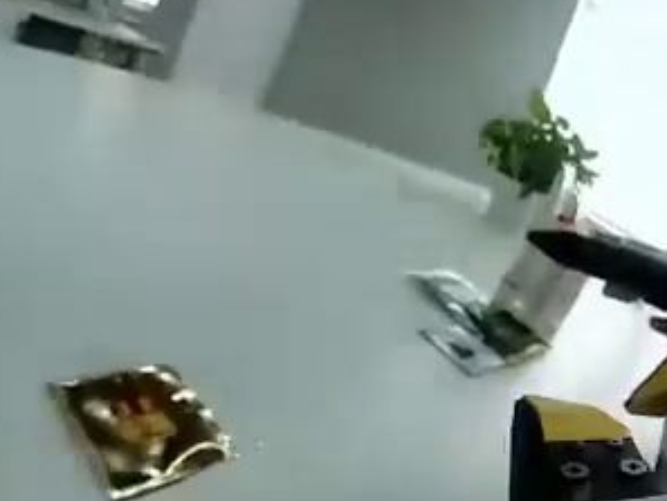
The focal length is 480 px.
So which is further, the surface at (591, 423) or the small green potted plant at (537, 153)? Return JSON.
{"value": "small green potted plant at (537, 153)"}
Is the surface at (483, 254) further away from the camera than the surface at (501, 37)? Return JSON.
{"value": false}
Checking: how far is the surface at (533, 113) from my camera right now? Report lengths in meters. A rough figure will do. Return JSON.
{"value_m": 1.22}
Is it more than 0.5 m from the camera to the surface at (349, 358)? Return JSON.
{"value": false}
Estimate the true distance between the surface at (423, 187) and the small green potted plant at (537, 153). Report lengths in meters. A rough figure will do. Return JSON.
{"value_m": 0.33}
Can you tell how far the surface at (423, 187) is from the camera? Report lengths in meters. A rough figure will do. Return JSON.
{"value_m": 1.27}
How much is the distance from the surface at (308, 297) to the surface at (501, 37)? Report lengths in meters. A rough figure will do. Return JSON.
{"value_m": 2.89}
